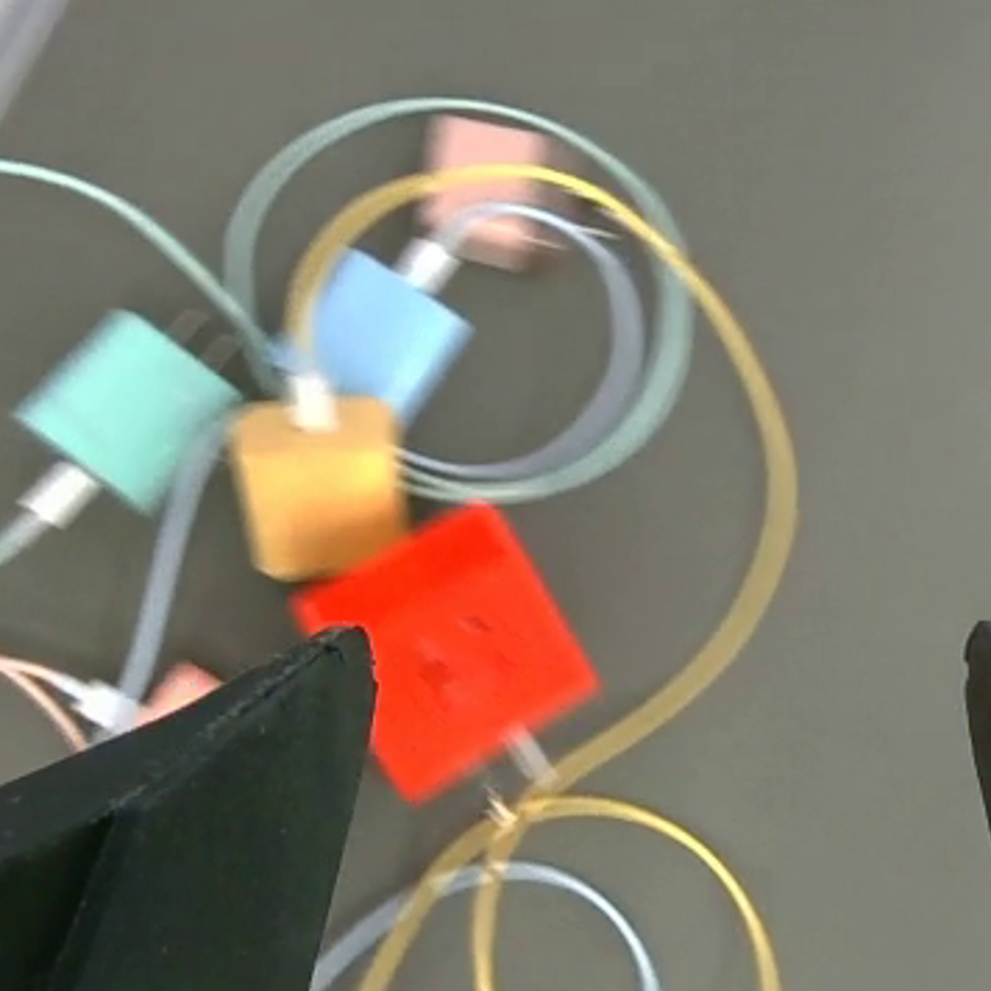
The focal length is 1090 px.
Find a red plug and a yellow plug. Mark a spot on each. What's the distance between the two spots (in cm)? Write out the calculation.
Red plug: pixel (480, 661), depth ~ 28.9 cm
Yellow plug: pixel (318, 474), depth ~ 30.0 cm
Difference in the image plane ~ 6.8 cm
Depth difference = 30.0 - 28.9 = 1.1 cm
Straight-line distance = sqrt(difference in the image plane**2 + depth difference**2) = sqrt(6.8**2 + 1.1**2) = 6.9 cm
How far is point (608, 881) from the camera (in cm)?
34.4
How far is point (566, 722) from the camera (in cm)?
34.9
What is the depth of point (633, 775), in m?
0.353
